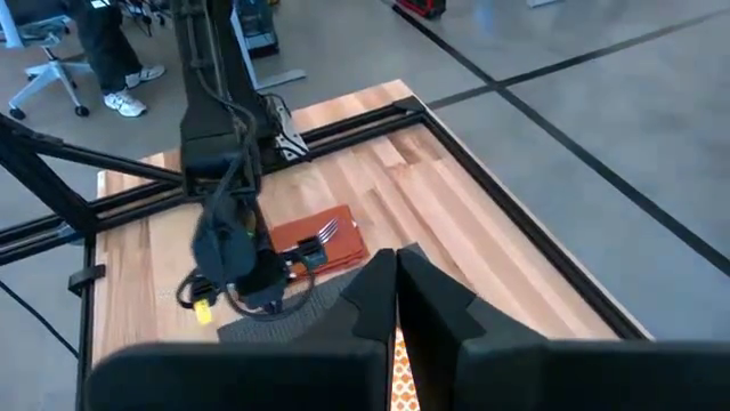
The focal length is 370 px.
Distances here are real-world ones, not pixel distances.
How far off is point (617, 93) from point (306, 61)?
196.1 cm

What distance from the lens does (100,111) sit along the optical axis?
2303 millimetres

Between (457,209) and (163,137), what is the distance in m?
1.955

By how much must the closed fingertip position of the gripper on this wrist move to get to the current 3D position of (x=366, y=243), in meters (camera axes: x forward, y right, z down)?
(0.559, -0.005, 0.052)

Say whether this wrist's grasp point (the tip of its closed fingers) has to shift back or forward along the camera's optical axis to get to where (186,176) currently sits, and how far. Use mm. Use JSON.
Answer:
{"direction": "forward", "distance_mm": 294}

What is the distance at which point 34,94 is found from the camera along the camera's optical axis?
247.4 centimetres

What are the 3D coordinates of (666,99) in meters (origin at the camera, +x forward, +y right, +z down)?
(2.068, 1.713, -0.590)

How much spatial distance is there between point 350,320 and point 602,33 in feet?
10.837

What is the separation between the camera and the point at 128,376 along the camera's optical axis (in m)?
0.033

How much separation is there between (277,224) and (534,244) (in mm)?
468

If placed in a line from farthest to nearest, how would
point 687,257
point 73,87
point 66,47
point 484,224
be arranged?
point 66,47 → point 73,87 → point 687,257 → point 484,224

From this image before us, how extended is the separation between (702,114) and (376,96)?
2048mm

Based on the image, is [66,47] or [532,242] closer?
[532,242]

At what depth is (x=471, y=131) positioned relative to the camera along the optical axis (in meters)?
1.995

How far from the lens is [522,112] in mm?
2084

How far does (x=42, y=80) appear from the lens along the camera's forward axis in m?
2.249

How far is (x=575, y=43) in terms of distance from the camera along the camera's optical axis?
254.1cm

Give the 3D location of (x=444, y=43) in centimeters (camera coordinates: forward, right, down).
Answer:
(264.2, 58.0, -115.1)

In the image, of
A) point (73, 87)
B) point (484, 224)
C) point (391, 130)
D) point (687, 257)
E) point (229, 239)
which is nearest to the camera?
point (229, 239)

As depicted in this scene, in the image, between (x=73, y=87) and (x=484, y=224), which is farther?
(x=73, y=87)

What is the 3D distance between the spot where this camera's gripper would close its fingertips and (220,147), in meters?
0.348

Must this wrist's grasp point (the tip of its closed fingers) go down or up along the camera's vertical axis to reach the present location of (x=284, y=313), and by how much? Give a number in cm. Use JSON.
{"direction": "down", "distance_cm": 15.1}

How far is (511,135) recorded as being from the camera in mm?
1958

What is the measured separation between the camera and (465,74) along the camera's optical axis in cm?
235.1

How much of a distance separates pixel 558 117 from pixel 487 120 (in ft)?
1.268

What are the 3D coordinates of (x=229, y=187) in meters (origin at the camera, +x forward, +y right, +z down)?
(0.401, -0.145, -0.018)

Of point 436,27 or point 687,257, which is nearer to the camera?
point 687,257
